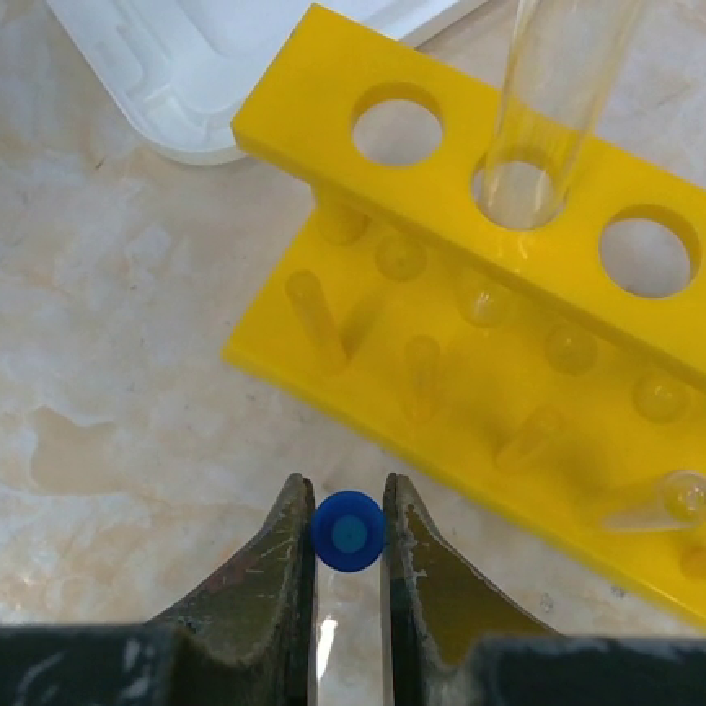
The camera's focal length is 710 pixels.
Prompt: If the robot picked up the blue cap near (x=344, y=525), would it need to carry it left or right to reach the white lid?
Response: Left

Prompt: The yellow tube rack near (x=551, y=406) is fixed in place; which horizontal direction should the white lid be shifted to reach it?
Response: Right

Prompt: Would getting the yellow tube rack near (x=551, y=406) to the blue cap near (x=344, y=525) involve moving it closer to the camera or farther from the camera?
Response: Closer

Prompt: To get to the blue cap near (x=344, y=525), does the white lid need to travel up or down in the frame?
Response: Down

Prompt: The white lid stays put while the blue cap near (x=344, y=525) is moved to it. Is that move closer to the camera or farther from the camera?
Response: Farther

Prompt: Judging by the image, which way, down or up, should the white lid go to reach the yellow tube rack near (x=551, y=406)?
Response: Down

